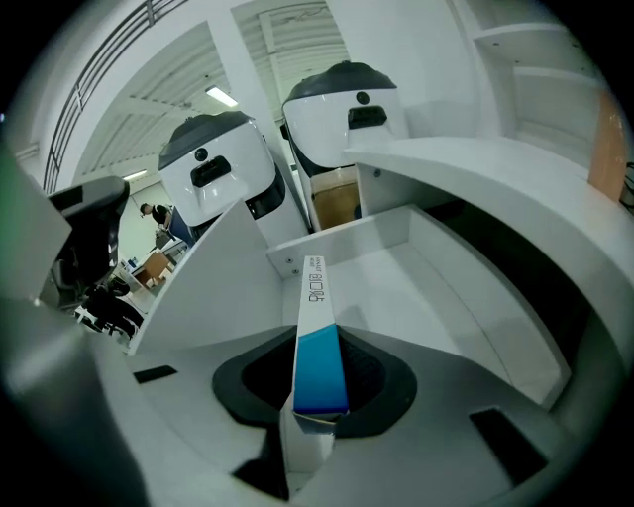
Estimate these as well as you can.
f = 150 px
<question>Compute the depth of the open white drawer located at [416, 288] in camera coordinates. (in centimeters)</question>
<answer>21.3cm</answer>
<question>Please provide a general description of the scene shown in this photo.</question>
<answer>A gripper holds a slim white and blue box in front of an open, empty white drawer. Two white machines with dark tops stand behind the drawer, and white shelving is visible at the right. In the background at the left, a person is bending over in a bright room.</answer>
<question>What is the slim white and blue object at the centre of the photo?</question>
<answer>A slim printed box.</answer>
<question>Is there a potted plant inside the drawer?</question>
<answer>No, there is not.</answer>
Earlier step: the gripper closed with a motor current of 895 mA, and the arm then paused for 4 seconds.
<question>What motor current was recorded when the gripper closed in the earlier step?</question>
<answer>The recorded motor current was 895 mA.</answer>
